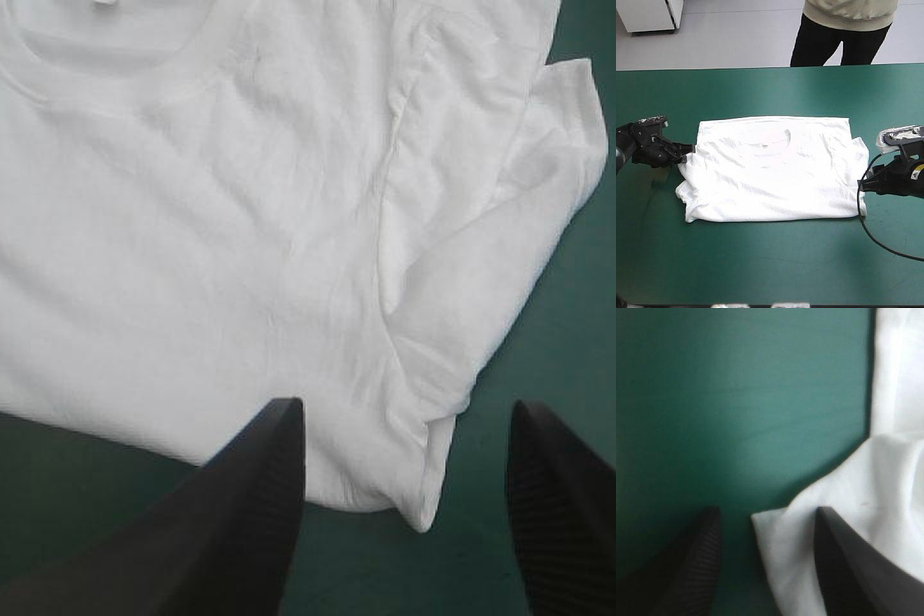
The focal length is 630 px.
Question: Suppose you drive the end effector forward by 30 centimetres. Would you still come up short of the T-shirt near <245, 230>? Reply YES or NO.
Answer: NO

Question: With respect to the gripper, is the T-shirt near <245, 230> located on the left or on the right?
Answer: left

